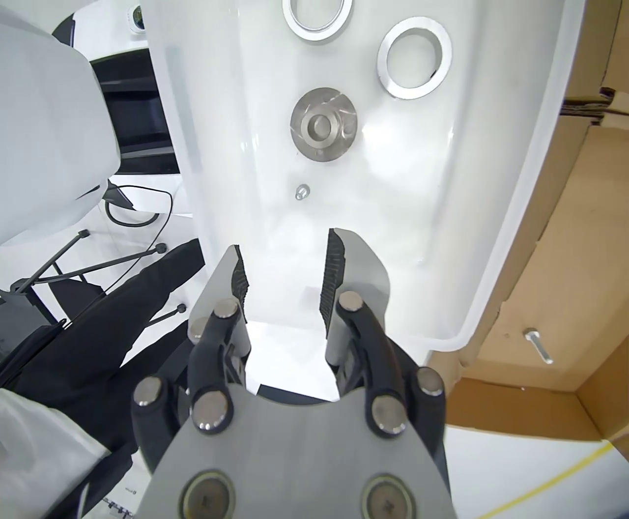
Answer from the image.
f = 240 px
Operator: What's the camera depth reading for the tray at 516,196?
A: 11 centimetres
B: 5 centimetres
Robot: A: 11 centimetres
Operator: What's the camera depth reading for the small nut at 302,192?
A: 184 centimetres
B: 46 centimetres
C: 92 centimetres
D: 23 centimetres
Robot: D: 23 centimetres
Operator: What's the camera depth reading for the bolt at 538,345?
A: 13 centimetres
B: 23 centimetres
C: 7 centimetres
Robot: B: 23 centimetres
Operator: What's the camera depth reading for the disc at 322,125?
A: 57 centimetres
B: 18 centimetres
C: 32 centimetres
D: 10 centimetres
Robot: B: 18 centimetres
Operator: What's the camera depth reading for the spot at 473,357?
A: 12 centimetres
B: 7 centimetres
C: 20 centimetres
Robot: C: 20 centimetres
Operator: What's the camera depth reading for the spot at 287,190?
A: 24 centimetres
B: 6 centimetres
C: 3 centimetres
D: 12 centimetres
Robot: A: 24 centimetres
Operator: How far away from the viewer does the spot at 267,245 sit?
A: 19 centimetres
B: 28 centimetres
Robot: B: 28 centimetres
